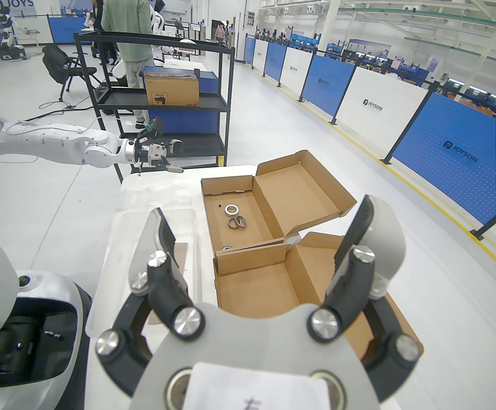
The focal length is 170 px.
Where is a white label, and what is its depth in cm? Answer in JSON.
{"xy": [214, 388], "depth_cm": 4.4}
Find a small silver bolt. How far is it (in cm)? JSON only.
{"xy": [107, 342], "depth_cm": 6.0}
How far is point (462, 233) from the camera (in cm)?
167.6
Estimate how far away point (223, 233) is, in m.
0.607
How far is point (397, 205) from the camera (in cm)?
184.6
